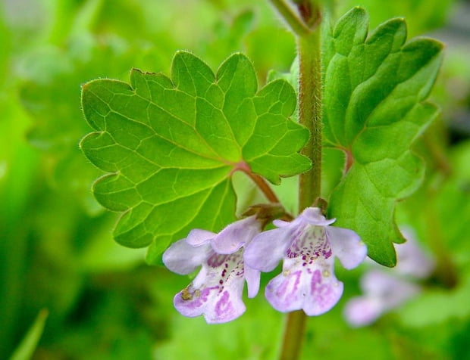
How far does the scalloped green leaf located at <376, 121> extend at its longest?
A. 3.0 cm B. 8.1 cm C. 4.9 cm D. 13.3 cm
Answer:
A
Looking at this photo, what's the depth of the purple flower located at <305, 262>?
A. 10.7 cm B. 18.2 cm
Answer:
A
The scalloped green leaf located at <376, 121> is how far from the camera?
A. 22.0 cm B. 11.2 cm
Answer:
B
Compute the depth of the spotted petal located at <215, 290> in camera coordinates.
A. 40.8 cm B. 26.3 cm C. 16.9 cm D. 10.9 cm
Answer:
D
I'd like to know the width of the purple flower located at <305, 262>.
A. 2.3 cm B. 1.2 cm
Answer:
B
